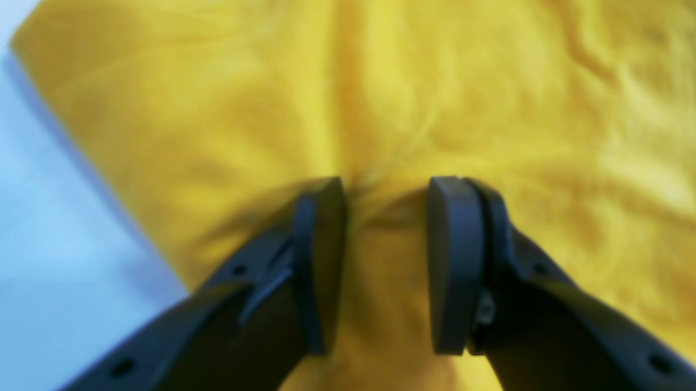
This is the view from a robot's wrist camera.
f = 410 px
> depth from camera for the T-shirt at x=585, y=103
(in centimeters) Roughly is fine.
Seen from the camera, the T-shirt at x=585, y=103 lies at a depth of 13 centimeters.
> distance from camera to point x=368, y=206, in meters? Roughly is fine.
Relative to the camera, point x=368, y=206 sits at a depth of 0.12 meters.
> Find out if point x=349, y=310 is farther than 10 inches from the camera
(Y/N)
N
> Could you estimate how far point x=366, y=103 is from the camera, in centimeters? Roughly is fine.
From the viewpoint of this photo, point x=366, y=103 is 12 centimeters away.
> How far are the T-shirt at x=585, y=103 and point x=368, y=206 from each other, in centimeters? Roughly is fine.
The estimated distance from point x=368, y=206 to the T-shirt at x=585, y=103 is 8 centimeters.
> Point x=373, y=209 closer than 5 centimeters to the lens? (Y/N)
N
